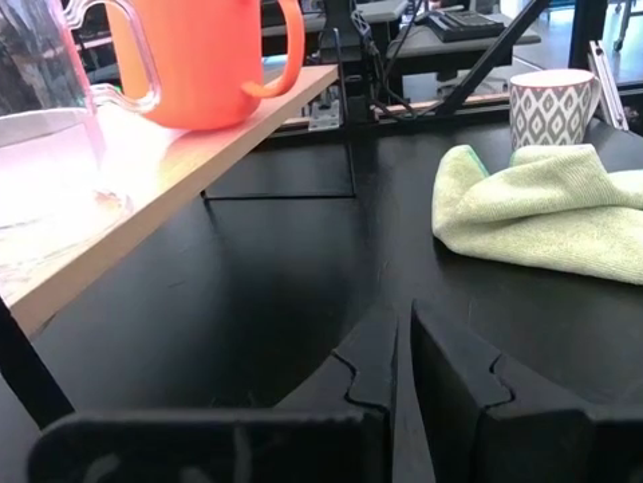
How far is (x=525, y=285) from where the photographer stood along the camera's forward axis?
1.074 ft

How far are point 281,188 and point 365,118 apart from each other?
22.1cm

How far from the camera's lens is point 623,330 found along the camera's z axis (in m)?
0.271

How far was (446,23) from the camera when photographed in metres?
1.115

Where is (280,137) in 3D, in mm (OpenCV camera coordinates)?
(-66, -173, 734)

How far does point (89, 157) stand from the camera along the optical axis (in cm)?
17.4

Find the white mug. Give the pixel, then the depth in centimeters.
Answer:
[552, 103], 42.1 centimeters

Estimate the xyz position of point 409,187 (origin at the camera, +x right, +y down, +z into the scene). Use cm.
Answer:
(10.6, -6.5, 51.3)

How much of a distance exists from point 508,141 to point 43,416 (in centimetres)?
60.1

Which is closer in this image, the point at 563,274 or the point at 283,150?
the point at 563,274

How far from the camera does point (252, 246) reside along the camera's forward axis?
0.451m

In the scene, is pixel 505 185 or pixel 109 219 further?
pixel 505 185

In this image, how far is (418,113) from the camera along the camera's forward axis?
0.704m

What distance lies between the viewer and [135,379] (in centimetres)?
31.5

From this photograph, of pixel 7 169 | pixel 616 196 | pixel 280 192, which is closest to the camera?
pixel 7 169

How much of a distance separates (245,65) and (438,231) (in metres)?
0.207

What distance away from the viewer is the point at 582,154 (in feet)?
1.062

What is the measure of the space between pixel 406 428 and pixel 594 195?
240 millimetres
